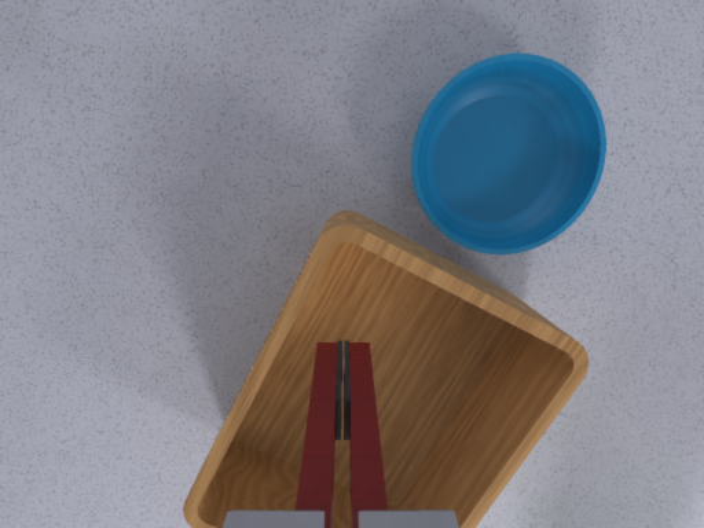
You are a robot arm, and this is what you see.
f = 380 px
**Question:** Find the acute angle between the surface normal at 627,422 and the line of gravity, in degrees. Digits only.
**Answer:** 0

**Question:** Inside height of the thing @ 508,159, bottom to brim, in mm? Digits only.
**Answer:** 18

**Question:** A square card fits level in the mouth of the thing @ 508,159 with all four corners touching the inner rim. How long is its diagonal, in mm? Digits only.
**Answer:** 81

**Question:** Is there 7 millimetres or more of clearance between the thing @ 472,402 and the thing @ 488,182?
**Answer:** Yep

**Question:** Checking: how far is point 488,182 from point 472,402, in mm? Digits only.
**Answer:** 116

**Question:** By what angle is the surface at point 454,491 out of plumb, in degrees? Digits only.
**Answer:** 0

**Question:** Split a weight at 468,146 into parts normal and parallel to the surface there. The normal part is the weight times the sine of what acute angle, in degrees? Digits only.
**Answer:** 90

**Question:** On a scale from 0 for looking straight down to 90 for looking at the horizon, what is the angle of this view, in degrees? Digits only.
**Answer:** 13

